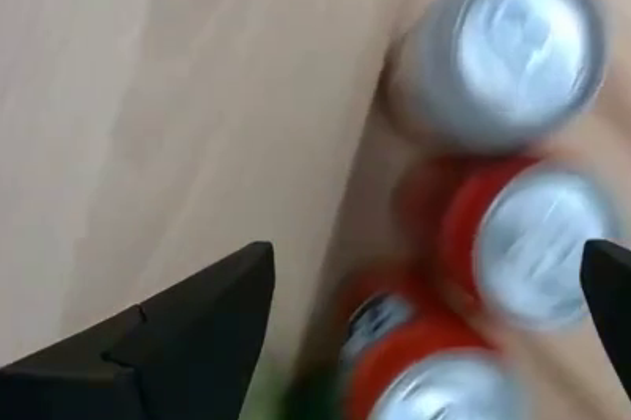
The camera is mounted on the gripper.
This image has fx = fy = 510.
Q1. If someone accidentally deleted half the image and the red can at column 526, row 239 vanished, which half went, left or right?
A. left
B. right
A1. B. right

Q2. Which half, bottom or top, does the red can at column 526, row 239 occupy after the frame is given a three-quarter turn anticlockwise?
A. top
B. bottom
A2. B. bottom

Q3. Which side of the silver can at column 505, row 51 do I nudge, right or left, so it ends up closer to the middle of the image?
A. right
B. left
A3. A. right

